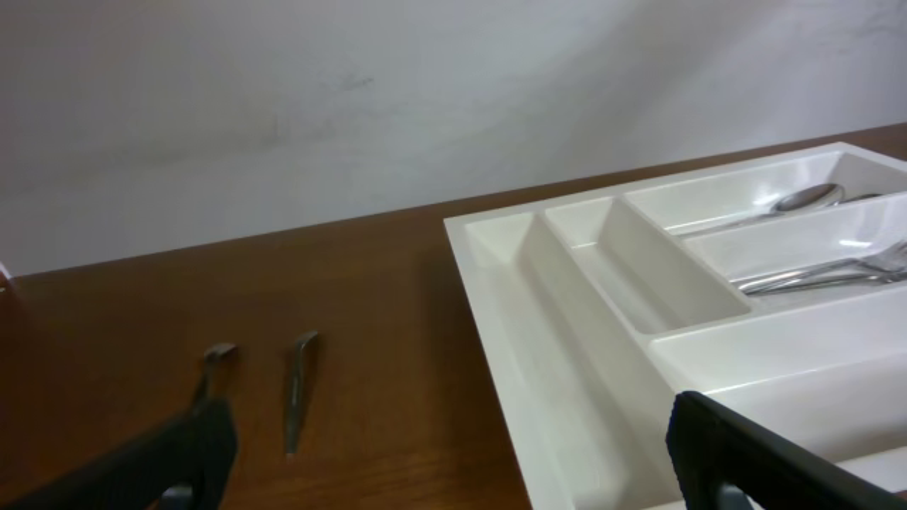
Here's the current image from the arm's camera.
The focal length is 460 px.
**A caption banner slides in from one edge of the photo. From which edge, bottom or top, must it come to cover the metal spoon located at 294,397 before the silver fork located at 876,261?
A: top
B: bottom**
B: bottom

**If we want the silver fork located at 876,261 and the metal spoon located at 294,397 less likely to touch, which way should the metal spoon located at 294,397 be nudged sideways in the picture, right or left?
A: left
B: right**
A: left

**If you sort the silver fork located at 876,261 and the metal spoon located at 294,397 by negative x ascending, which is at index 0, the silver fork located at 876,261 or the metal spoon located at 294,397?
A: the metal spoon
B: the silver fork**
B: the silver fork

